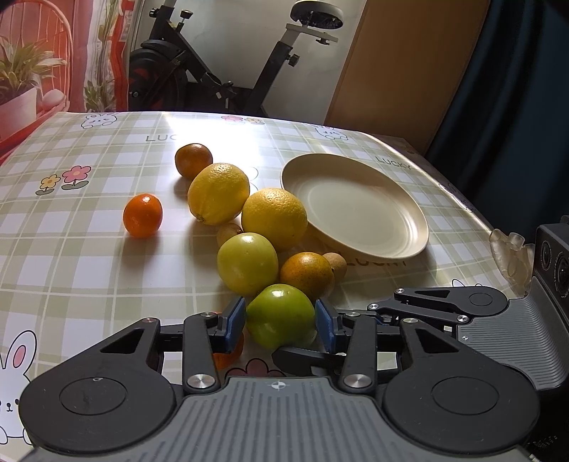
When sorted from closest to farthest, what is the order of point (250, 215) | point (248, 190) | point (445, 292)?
point (445, 292) < point (250, 215) < point (248, 190)

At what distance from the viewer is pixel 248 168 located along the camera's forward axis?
0.335 m

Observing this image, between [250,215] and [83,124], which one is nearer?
[250,215]

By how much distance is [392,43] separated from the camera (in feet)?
1.605

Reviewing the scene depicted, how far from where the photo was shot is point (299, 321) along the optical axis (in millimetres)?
152

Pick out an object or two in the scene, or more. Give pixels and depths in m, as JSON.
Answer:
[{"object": "empty cream plate", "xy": [356, 206], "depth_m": 0.321}, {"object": "yellow-green apple", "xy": [247, 263], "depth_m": 0.183}, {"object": "small brown fruit", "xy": [336, 265], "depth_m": 0.218}, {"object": "small mandarin", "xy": [142, 215], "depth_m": 0.201}, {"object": "green apple", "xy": [281, 315], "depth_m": 0.150}, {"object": "dark orange", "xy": [193, 160], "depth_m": 0.270}]

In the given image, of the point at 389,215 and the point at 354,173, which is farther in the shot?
the point at 354,173

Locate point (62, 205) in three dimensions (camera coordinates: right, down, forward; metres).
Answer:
(-0.233, -0.037, 0.213)

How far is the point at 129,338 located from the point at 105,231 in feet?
0.583

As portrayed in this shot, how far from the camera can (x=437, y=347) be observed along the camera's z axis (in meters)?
0.074

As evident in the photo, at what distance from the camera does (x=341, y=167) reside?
0.364m

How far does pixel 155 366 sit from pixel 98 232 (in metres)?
0.193

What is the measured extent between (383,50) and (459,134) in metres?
0.296

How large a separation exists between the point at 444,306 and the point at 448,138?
2.109 ft

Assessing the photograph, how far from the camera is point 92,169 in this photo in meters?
0.265

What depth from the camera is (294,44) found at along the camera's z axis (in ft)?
3.342

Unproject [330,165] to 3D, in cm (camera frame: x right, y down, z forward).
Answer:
(7.0, -10.6, 35.9)

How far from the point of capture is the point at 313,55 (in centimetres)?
105.0
